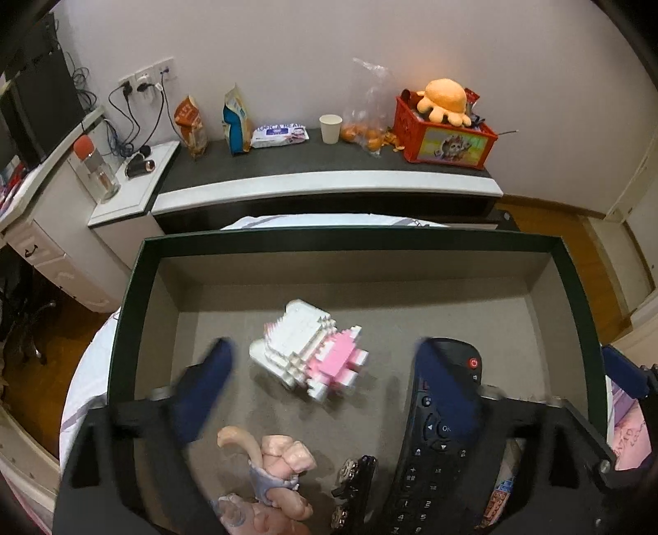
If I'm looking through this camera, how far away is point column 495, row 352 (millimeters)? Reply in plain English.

Point column 495, row 352 sits 140mm from the camera.

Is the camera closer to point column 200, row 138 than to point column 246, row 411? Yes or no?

No.

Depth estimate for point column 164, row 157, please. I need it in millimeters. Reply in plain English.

Looking through the camera, point column 164, row 157 is about 725mm away.

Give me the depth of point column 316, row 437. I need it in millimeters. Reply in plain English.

In camera coordinates, point column 316, row 437 has a depth of 119mm.

